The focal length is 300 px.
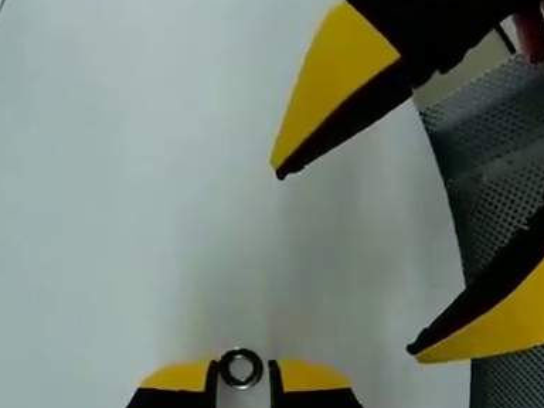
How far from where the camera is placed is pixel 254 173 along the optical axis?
143 millimetres

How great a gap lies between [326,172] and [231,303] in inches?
3.04

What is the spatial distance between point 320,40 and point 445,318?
0.081 metres

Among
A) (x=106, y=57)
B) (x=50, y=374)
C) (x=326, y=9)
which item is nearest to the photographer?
(x=50, y=374)

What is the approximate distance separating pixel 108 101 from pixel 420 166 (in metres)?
0.179

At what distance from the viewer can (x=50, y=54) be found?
0.154 m

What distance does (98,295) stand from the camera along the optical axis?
4.84 inches

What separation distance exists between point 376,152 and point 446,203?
0.166 ft

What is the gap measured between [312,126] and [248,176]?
68mm

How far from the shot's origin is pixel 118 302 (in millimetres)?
123

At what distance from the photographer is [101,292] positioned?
0.123m

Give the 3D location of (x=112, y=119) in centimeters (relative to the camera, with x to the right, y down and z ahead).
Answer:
(-8.6, -4.8, 14.4)

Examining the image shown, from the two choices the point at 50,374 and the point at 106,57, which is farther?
the point at 106,57

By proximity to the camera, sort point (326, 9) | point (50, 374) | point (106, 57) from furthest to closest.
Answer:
point (326, 9) > point (106, 57) > point (50, 374)

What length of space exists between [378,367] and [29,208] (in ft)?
0.680

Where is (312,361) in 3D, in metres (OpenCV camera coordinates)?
(0.020, 0.072, 0.125)

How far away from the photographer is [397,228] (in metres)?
0.143

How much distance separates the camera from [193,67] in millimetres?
155

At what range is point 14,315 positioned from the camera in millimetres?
114

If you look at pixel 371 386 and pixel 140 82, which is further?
pixel 140 82

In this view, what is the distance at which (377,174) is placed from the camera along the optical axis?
0.488 ft

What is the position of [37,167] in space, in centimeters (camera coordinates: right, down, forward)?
(-13.4, -2.4, 13.4)
